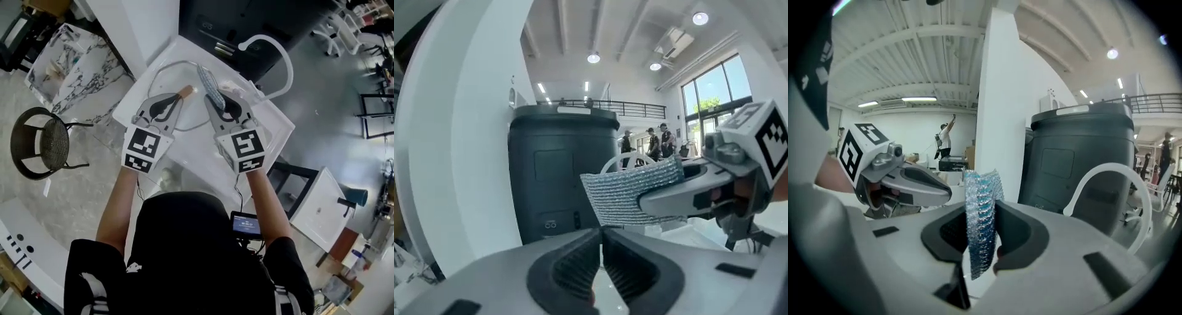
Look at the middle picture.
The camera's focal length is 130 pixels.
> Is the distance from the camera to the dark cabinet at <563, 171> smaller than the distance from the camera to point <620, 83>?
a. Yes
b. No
a.
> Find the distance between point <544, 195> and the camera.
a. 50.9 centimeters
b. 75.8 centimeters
a.
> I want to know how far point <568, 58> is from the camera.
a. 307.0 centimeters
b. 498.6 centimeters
b.
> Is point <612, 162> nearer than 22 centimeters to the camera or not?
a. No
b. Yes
a.
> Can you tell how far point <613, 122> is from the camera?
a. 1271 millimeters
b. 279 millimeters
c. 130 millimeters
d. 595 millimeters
d.
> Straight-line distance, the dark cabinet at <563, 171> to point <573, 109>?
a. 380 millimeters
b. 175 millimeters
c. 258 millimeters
c.
